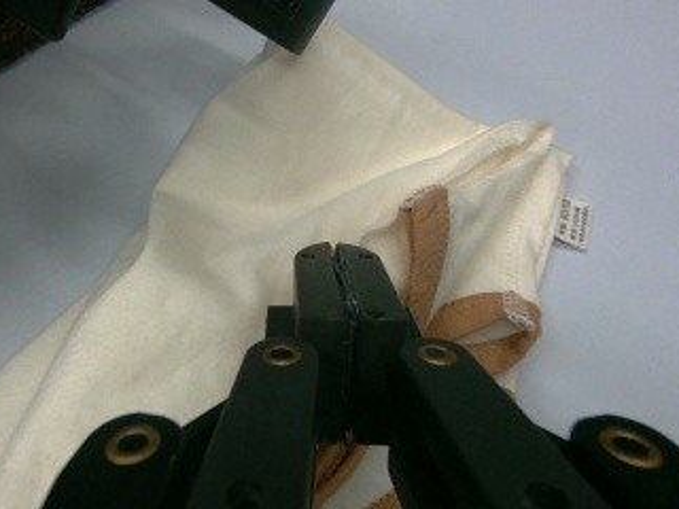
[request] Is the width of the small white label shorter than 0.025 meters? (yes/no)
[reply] yes
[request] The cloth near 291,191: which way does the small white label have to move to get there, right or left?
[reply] left
